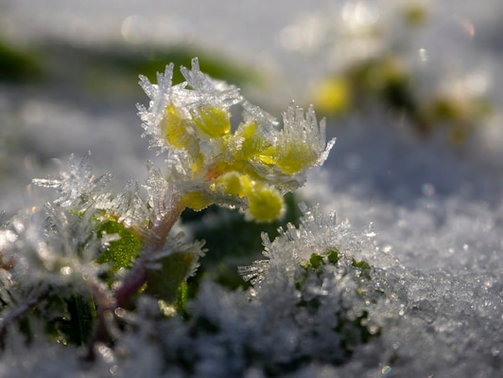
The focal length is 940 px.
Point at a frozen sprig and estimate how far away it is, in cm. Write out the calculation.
Position in the image: (225, 148)
Opposite edges: (138, 106), (303, 178)
Span in pixels = √((303 − 138)² + (178 − 106)²) = 180 px
Real span ≈ 2.2 cm
Distance = focal length × real span / span in pixels = 940 × 2.2 / 180 = 11.5 cm
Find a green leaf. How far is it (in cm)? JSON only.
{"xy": [119, 246], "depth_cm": 12.1}
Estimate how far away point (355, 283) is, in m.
0.12
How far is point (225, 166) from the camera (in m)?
0.12
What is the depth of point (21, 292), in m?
0.11
